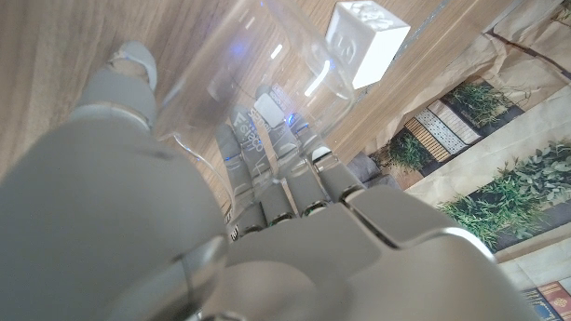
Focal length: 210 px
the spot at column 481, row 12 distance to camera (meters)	0.41
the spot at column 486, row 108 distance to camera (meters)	0.46
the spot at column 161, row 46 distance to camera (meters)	0.14
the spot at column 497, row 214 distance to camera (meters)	0.44
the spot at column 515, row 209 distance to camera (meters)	0.43
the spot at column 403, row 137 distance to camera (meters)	0.55
